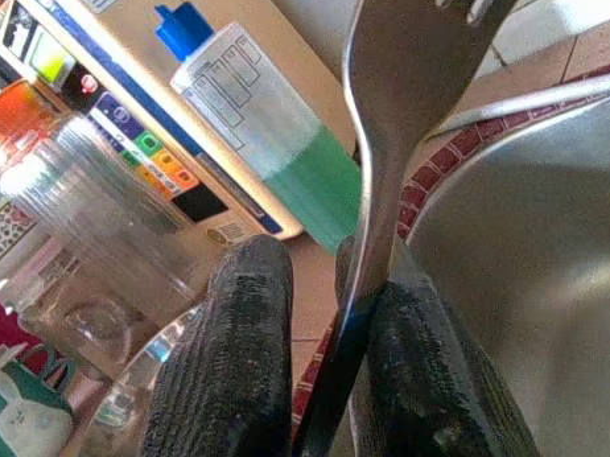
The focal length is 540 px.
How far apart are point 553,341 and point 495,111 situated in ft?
0.560

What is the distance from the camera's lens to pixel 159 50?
357 millimetres

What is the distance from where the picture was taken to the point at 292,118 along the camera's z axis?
33.9 centimetres

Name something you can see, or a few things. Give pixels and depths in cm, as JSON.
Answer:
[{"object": "fork", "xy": [403, 50], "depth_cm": 8.5}]

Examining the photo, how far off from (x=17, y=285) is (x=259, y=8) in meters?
0.316

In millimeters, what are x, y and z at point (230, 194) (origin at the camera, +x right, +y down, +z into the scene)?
(-59, -26, 411)

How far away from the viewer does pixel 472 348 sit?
0.070 metres

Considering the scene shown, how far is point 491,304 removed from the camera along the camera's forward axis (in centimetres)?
40.0

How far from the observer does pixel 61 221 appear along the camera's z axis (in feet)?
1.447

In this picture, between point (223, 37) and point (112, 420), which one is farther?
point (112, 420)

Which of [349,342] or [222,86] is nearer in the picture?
[349,342]

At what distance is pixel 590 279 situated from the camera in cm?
39.5

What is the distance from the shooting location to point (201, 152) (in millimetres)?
387

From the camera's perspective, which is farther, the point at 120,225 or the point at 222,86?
the point at 120,225

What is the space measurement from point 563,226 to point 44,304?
1.383 ft

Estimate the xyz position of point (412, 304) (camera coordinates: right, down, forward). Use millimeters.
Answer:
(15, 10, 74)

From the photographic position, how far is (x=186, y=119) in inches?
14.39

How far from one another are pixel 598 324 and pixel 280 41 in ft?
1.058
